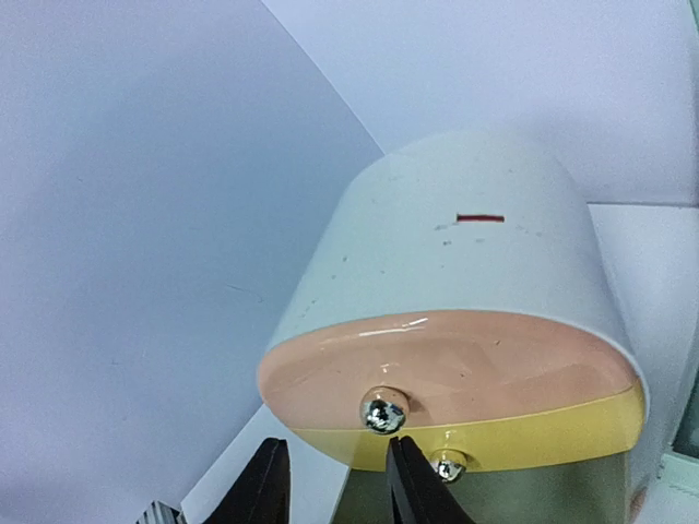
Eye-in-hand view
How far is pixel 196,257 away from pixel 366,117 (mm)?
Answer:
379 mm
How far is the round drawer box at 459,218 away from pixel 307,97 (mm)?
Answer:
521 mm
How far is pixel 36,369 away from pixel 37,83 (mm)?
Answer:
402 mm
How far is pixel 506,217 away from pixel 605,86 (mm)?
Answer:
315 mm
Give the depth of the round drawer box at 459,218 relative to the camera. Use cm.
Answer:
16.4 cm
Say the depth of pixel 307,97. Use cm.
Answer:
60.0 cm
